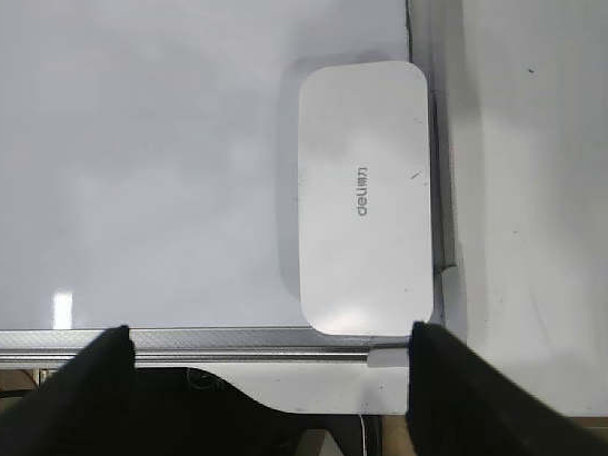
from the fingertips, is the eraser at (366, 200) under 90 millimetres away
Write 1 for yes and 0 for no.
0
